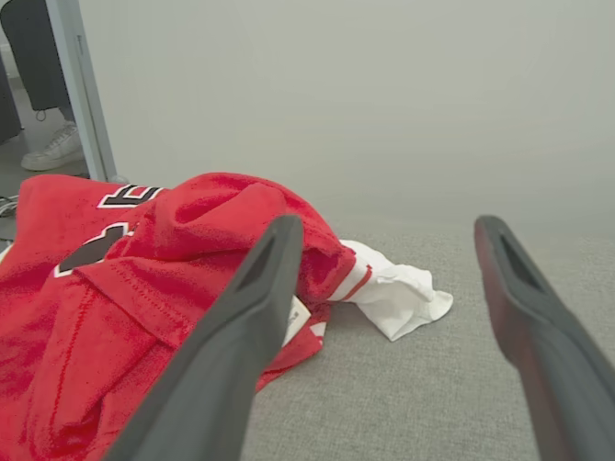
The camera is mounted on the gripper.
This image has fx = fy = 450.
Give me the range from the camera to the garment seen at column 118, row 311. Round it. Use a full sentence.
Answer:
From the viewpoint of this photo, the garment seen at column 118, row 311 is 28 centimetres away.
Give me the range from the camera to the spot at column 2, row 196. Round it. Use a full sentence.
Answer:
From the viewpoint of this photo, the spot at column 2, row 196 is 152 centimetres away.
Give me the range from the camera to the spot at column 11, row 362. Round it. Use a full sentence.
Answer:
From the viewpoint of this photo, the spot at column 11, row 362 is 28 centimetres away.
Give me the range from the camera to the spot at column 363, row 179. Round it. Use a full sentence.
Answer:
From the viewpoint of this photo, the spot at column 363, row 179 is 77 centimetres away.
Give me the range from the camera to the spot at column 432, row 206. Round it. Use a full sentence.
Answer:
From the viewpoint of this photo, the spot at column 432, row 206 is 74 centimetres away.
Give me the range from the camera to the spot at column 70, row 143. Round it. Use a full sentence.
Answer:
From the viewpoint of this photo, the spot at column 70, row 143 is 169 centimetres away.
